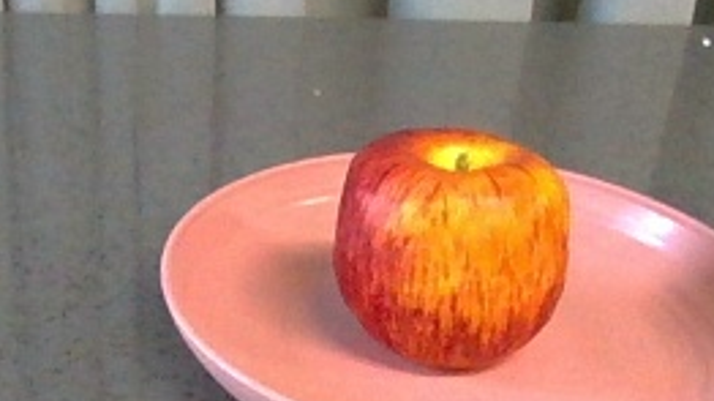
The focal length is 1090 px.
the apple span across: 6.7cm
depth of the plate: 32.9cm
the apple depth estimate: 30.0cm
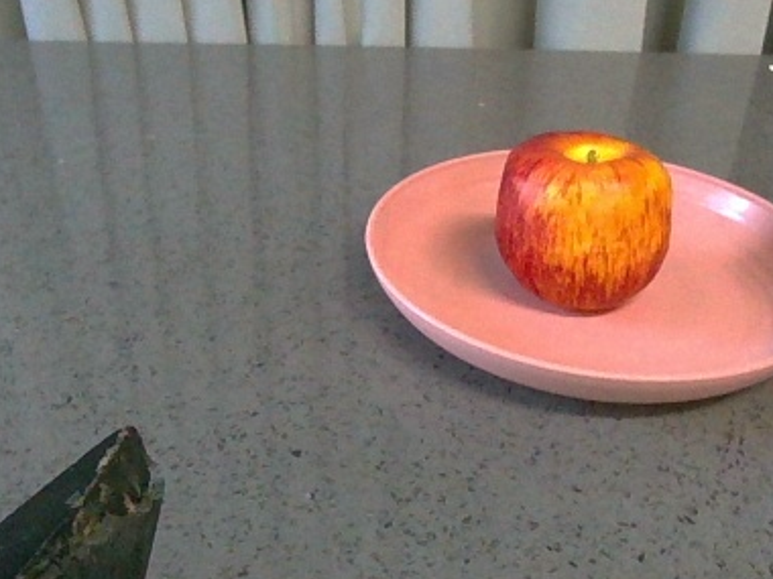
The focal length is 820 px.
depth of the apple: 29.9cm
